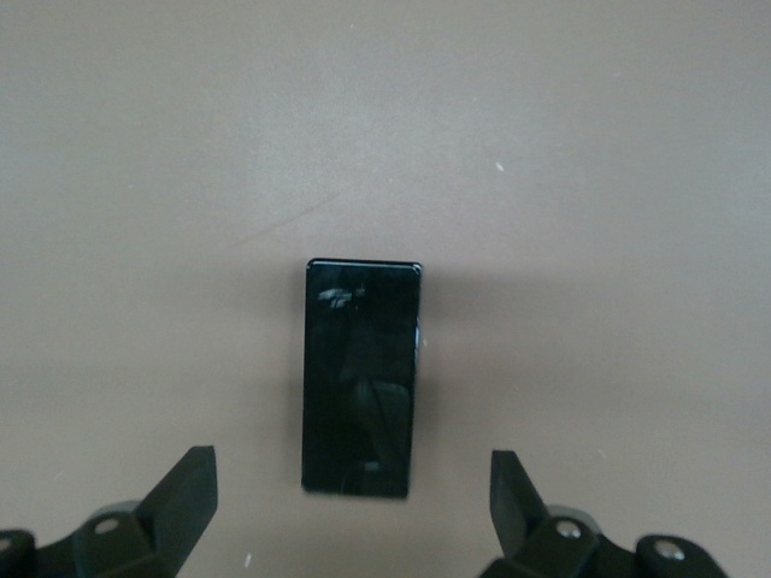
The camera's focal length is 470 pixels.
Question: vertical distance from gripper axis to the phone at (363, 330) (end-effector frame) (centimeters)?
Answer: up by 2.1

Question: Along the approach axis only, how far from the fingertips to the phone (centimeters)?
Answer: 12.6

